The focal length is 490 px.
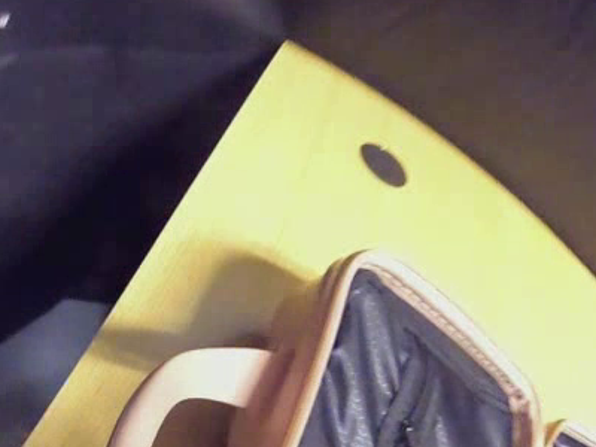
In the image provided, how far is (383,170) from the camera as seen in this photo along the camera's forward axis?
1.454 feet

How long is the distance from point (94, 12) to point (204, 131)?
25.1cm

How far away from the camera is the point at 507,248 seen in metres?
0.499

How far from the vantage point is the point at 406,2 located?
0.418 meters

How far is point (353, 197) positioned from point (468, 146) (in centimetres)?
23.4

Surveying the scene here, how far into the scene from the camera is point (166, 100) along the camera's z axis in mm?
517

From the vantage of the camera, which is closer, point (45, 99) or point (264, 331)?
point (264, 331)

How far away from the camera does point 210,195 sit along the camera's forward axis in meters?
0.317

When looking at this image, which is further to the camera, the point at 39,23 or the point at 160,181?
the point at 160,181

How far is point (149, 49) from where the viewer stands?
446 mm

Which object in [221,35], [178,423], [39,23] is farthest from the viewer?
[221,35]

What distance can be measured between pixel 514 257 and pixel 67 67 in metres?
0.509

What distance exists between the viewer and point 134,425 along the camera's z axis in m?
0.128

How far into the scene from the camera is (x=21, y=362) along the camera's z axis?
698 millimetres

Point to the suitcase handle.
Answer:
[158,411]

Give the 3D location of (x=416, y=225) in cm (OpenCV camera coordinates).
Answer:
(10.7, 0.0, 42.0)

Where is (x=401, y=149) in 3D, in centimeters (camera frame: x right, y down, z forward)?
(11.1, -8.6, 48.6)

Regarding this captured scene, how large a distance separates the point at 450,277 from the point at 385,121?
0.201 m
